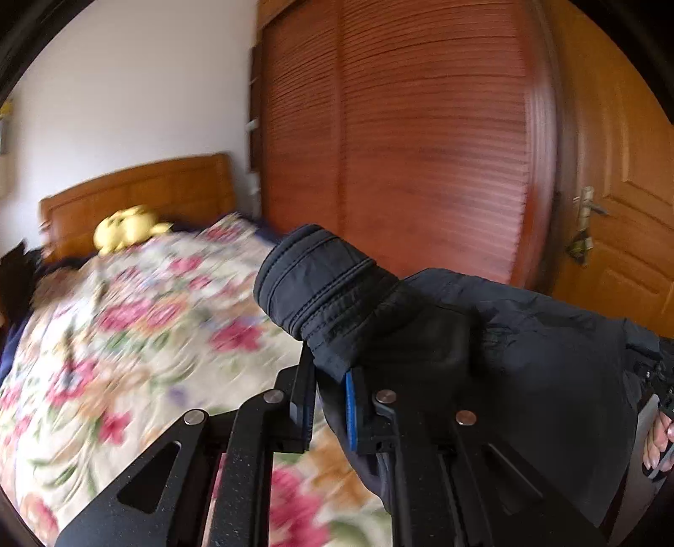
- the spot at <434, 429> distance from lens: 6 cm
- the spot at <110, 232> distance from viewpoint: 96 cm
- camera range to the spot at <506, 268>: 51 cm
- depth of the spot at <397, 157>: 67 cm
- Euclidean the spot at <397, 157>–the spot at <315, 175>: 42 cm
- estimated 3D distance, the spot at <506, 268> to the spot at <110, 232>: 162 cm
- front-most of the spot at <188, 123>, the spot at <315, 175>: the spot at <315, 175>
